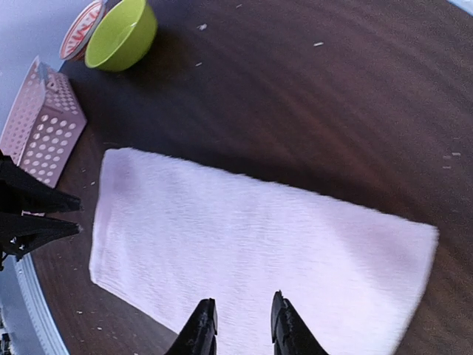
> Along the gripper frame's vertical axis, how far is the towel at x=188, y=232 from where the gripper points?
Down: 39 mm.
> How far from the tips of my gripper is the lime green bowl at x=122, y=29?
377 mm.
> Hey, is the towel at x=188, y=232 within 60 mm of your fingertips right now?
No.
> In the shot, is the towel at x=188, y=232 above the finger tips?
Yes.
